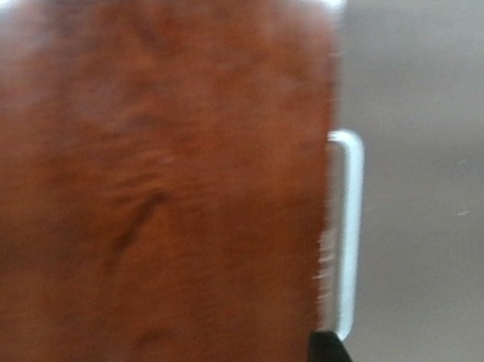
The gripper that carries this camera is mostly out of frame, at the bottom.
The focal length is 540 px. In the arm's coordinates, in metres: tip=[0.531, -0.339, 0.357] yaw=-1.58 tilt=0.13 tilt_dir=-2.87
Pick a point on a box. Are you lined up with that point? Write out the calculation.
Box: pixel (109, 217)
Going straight down, the gripper lands at: (154, 206)
Gap right in the picture ≈ -0.026 m
Gap up in the picture ≈ -0.005 m
Picture right, in the arm's axes = (cos(yaw), sin(yaw)) = (cos(-1.58), sin(-1.58)) = (-0.009, -1.000)
Picture up, in the arm's axes = (-sin(yaw), cos(yaw)) = (1.000, -0.009)
Move = gap right * picture right + gap up * picture up = -0.026 * (-0.009, -1.000) + (-0.005) * (1.000, -0.009) = (-0.005, 0.026) m
Goal = tip + move = (0.531, -0.339) + (-0.005, 0.026) = (0.526, -0.313) m
Length of the move = sqrt((-0.005)^2 + 0.026^2) = 0.026 m
Lined up (within 0.02 m)? 0.026 >= 0.02, so no
